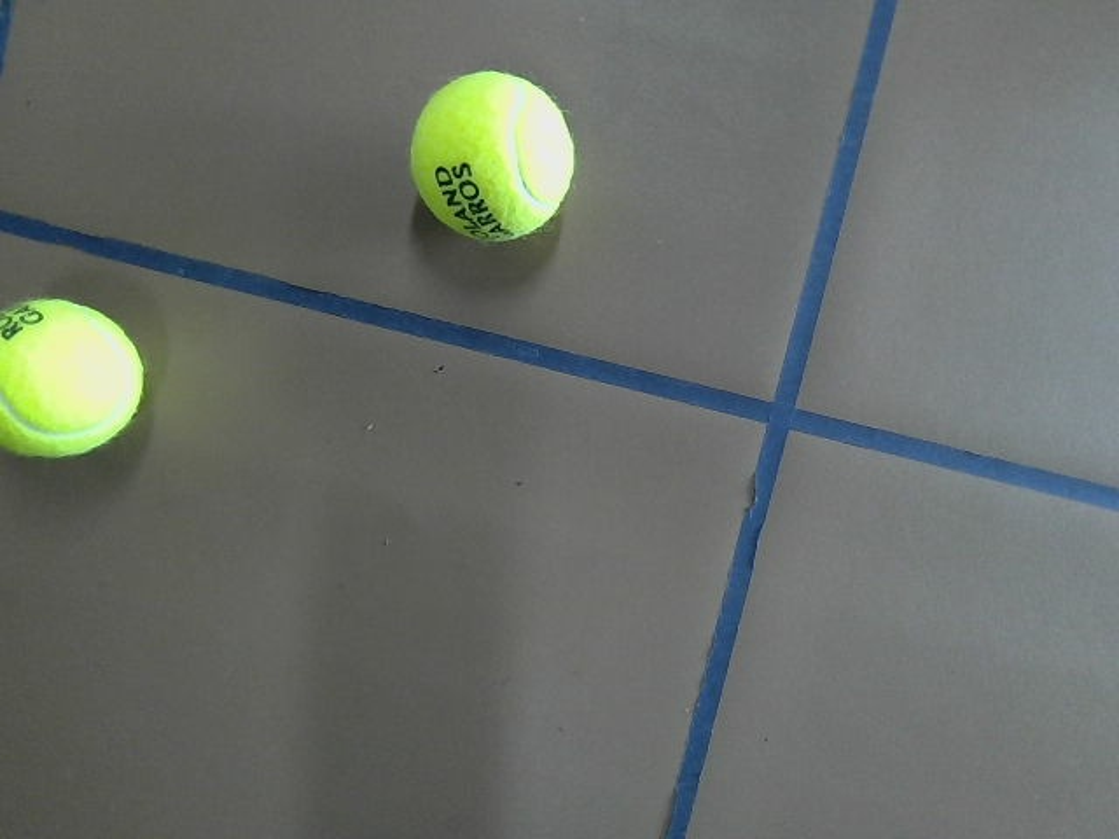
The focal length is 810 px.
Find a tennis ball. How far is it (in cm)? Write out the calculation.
Location: (492, 140)
Edges: (492, 72), (492, 240)
Apparent size = 240 − 72 = 168 px
True size ≈ 6.5 cm
Depth = focal length × true size / apparent size = 810 × 6.5 / 168 = 31.3 cm
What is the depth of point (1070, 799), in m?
0.368
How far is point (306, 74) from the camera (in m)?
0.380
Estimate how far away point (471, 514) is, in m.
0.376
